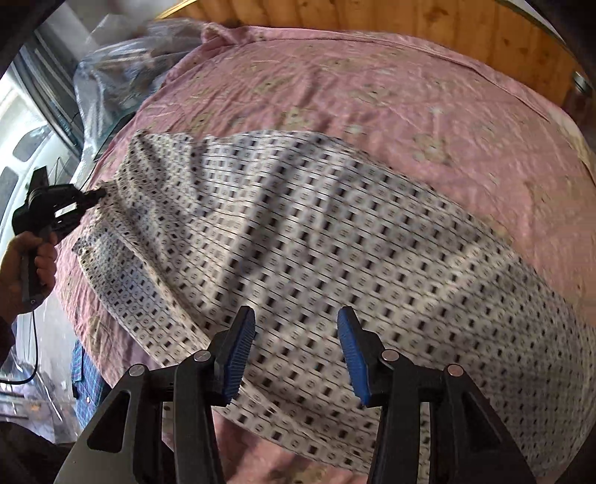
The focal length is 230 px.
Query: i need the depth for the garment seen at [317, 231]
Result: Around 17.0 centimeters.
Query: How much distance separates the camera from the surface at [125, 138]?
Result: Roughly 37.7 centimeters from the viewpoint.
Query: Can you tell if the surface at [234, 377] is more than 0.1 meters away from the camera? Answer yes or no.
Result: no
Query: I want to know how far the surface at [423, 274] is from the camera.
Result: I'd estimate 14.4 centimeters.
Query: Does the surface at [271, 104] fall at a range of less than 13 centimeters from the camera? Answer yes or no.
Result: no
